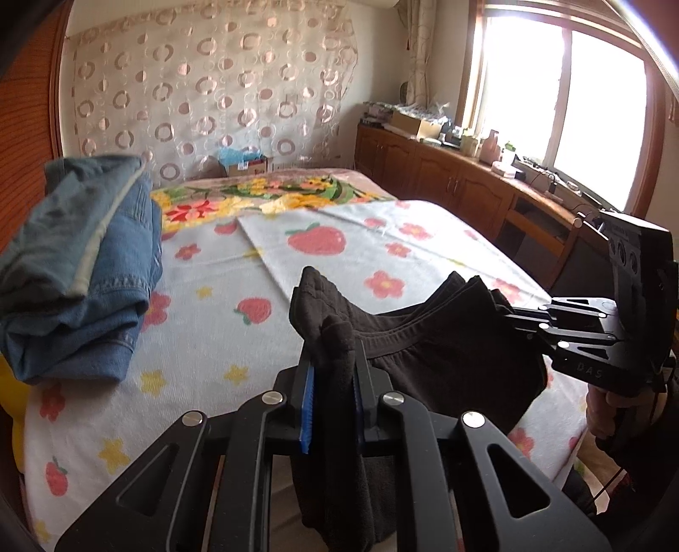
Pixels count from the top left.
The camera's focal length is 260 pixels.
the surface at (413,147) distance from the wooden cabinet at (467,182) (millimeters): 484
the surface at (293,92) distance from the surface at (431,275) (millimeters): 1932
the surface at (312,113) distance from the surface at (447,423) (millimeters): 2152
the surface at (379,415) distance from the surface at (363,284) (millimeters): 209
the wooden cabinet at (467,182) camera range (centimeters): 128
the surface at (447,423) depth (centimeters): 7
